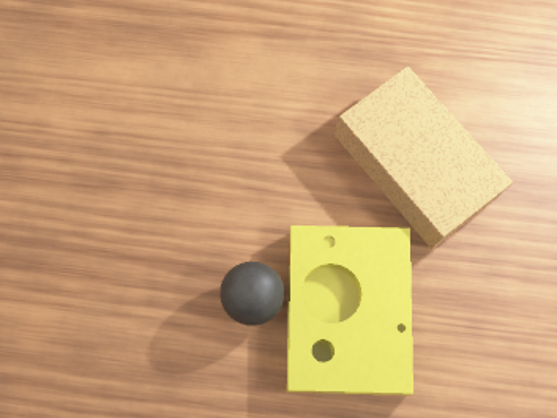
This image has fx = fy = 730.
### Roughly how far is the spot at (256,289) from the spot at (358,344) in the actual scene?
103 mm

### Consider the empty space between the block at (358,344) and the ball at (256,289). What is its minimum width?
5 mm

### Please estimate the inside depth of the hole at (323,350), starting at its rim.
24 mm

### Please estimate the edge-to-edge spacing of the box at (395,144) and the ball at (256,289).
132 mm

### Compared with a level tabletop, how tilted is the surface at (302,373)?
0°

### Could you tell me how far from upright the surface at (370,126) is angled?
90°

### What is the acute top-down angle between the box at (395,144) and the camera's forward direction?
43°

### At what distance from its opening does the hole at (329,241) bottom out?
4 mm

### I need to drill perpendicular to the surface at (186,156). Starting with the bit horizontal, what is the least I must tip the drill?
90°

